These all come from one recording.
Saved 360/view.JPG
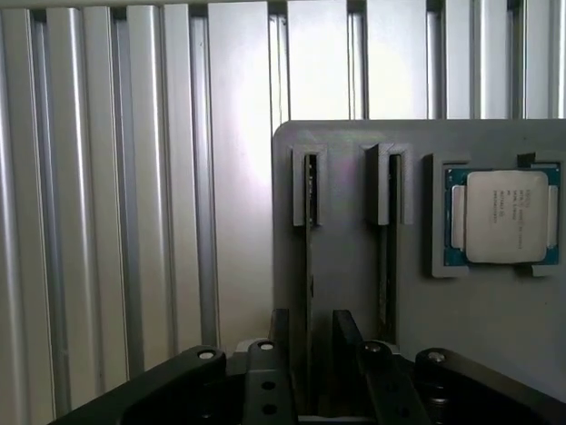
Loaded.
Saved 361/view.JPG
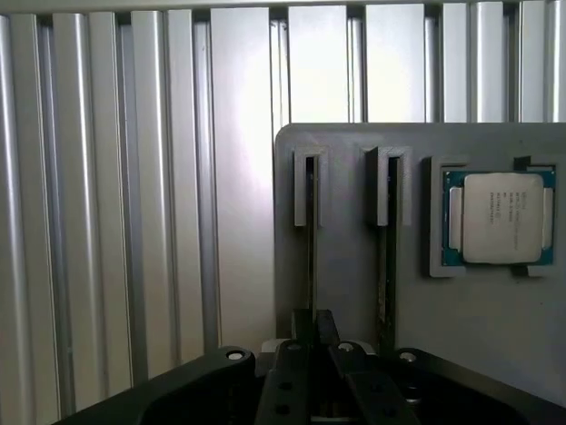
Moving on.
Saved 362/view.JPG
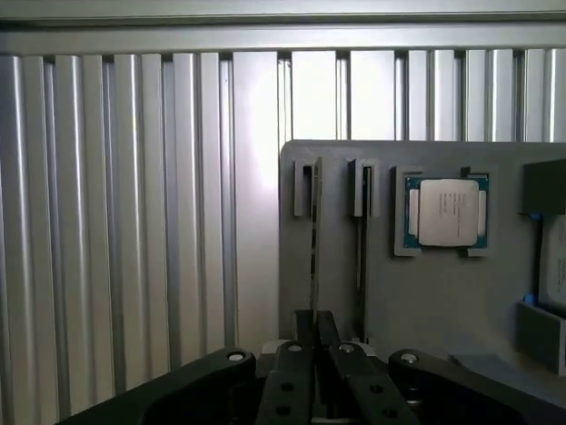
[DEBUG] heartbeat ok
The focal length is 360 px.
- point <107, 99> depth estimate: 245 mm.
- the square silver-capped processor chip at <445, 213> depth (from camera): 223 mm.
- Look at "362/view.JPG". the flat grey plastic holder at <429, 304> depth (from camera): 238 mm.
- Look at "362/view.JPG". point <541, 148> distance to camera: 238 mm.
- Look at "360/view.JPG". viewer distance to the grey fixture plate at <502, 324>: 176 mm.
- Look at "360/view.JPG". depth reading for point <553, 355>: 177 mm.
